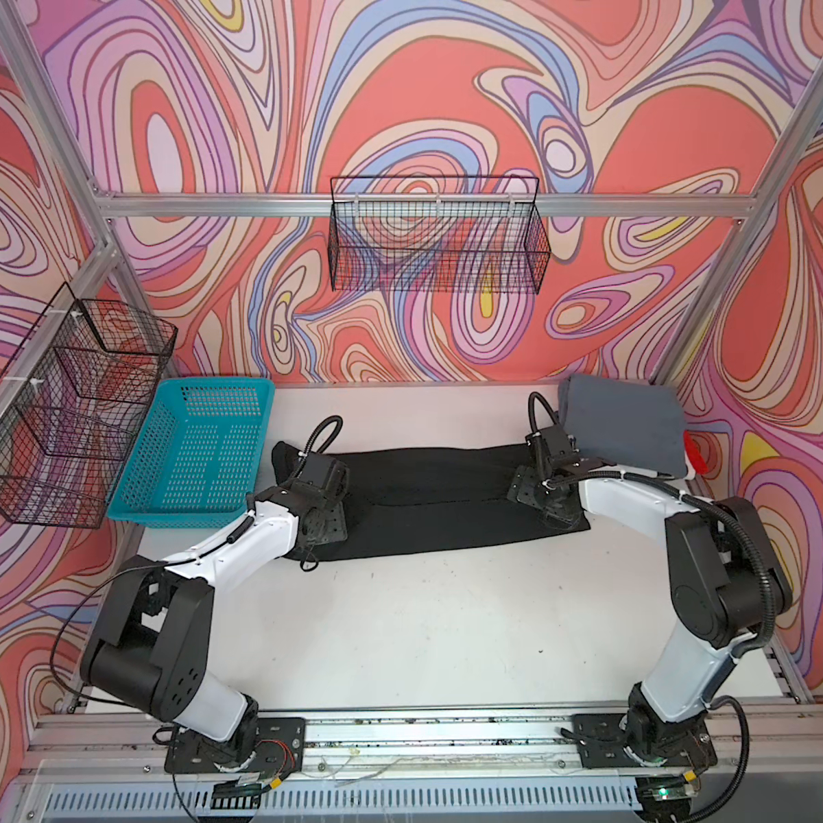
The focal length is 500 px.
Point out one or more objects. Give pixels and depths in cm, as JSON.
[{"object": "teal plastic basket", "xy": [191, 452], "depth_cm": 111.2}, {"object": "red folded t shirt", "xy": [699, 461], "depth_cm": 106.8}, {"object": "aluminium frame crossbar", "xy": [107, 204], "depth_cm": 91.1}, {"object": "aluminium base rail", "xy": [57, 746], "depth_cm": 75.8}]
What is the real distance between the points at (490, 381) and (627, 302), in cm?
35.8
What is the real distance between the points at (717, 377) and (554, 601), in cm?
60.0
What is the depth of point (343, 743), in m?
0.759
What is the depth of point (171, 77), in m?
0.798
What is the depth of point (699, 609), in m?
0.506
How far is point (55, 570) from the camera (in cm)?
82.1
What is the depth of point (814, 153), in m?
0.832
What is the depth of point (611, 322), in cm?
116.5
